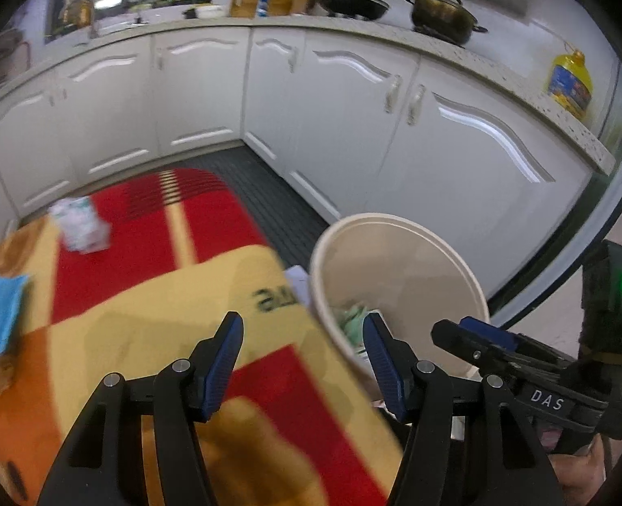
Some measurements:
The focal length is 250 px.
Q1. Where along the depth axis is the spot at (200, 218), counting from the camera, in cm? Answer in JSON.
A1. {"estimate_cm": 20.1}

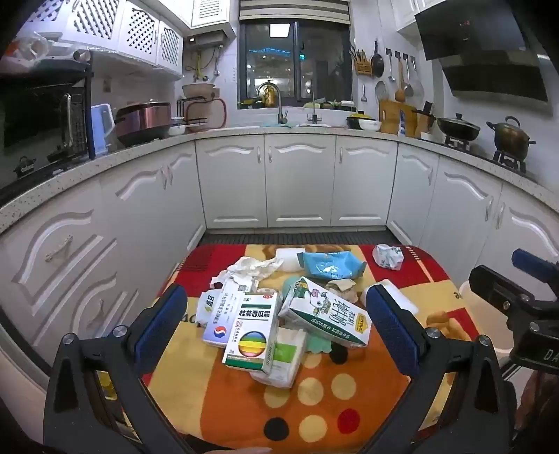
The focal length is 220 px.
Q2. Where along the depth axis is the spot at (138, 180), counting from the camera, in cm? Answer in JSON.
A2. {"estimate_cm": 67.9}

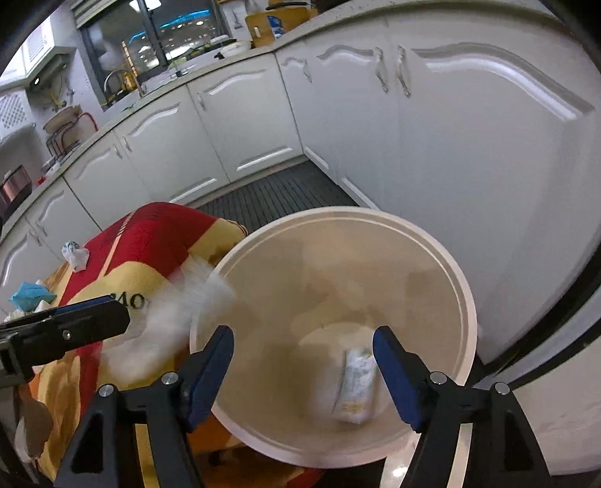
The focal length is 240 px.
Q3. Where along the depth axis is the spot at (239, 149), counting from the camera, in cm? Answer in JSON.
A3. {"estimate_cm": 122.8}

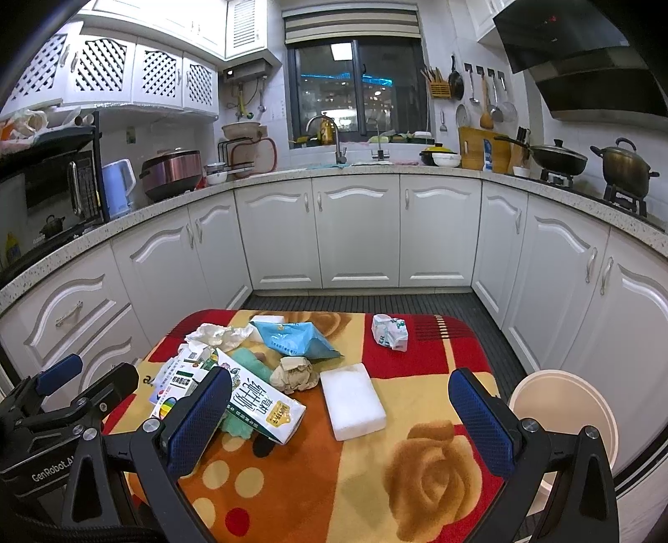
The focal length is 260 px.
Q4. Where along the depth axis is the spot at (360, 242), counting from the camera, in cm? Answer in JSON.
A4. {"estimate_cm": 139.0}

